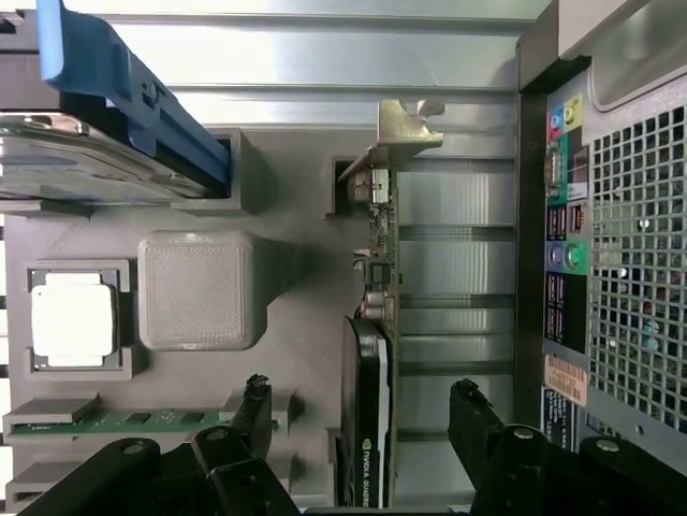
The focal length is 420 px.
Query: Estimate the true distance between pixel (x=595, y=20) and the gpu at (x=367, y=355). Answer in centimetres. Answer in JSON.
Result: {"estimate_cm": 15.8}
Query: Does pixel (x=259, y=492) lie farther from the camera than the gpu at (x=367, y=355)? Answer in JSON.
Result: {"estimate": false}
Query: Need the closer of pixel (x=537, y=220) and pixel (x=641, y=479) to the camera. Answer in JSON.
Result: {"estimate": "pixel (x=641, y=479)"}
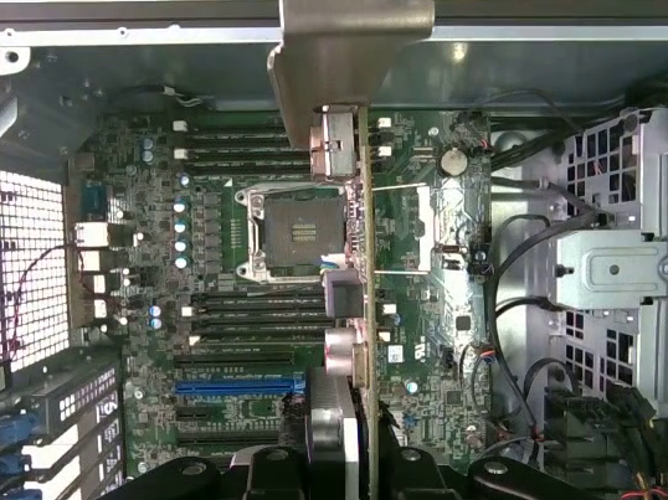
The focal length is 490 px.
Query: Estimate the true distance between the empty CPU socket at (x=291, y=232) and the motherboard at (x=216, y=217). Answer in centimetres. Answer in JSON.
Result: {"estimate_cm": 5.7}
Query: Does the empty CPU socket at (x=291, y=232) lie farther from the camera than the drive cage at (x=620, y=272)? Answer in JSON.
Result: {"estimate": true}
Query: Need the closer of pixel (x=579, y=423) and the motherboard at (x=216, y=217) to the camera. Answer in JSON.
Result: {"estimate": "pixel (x=579, y=423)"}
